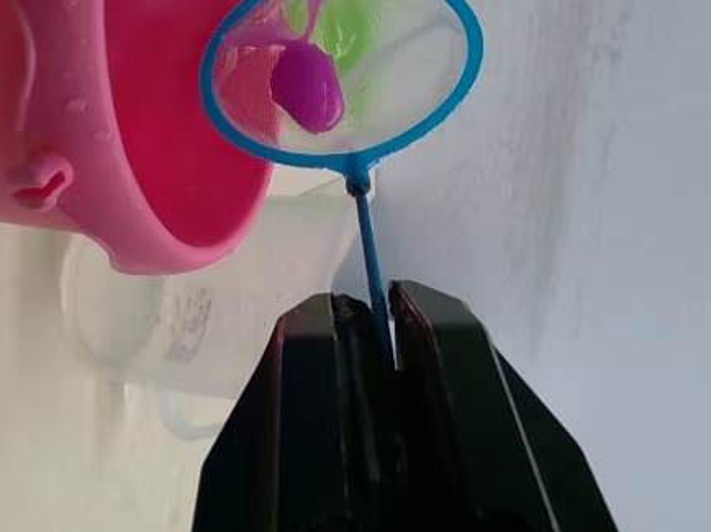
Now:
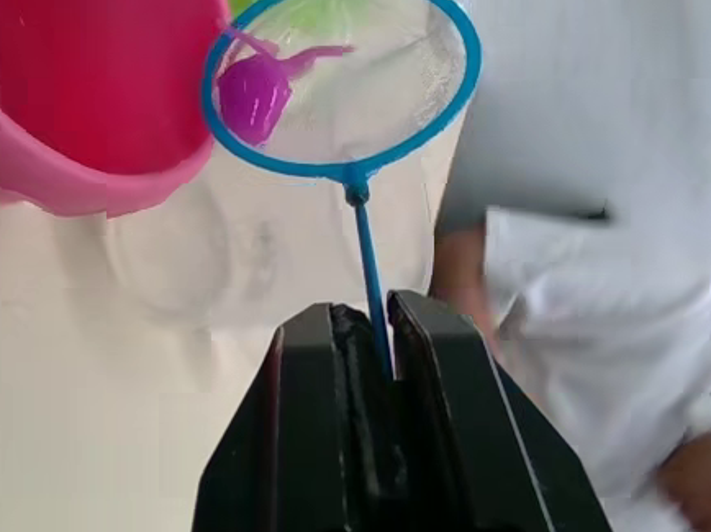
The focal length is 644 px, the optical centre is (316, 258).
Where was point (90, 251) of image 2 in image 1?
[48, 274]
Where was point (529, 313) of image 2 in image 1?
hidden
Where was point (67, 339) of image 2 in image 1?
out of view
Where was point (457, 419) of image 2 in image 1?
on the gripper
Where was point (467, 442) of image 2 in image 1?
on the gripper
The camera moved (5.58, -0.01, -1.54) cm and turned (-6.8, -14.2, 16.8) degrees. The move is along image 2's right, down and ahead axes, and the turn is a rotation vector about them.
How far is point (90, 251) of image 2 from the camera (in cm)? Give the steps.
Same point in image 1: (48, 274)
Lens distortion: small
With the camera's turn undone = (48, 274) rotated by (6.8, 14.2, -16.8) degrees = (223, 249)
Disparity in x = 223 - 90 = 133 px
Pixels from centre = 223 - 316 = -93 px
Depth = (focal length · move right - pixels from centre · move ahead) / disparity = (644 · 5.58 - (-93) · (-1.54)) / 133 = (3593.52 - 143.22) / 133 = 3450.3 / 133 = 25.9 cm
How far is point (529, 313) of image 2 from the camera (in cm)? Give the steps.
Same point in image 1: hidden, so can't triangulate
Depth ≈ 82.3 cm
